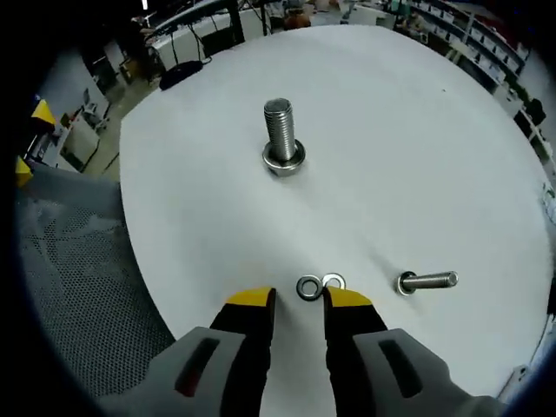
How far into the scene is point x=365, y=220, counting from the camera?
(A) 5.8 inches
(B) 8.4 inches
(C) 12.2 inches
A
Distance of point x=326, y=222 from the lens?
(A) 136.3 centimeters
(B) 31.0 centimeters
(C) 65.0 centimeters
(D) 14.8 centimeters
D
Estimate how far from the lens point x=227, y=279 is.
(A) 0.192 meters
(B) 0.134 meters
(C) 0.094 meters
B
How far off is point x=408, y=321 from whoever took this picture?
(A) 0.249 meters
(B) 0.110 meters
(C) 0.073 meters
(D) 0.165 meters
B
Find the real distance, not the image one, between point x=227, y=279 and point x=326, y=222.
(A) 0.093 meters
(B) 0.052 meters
A
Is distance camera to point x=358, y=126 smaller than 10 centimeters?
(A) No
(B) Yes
A
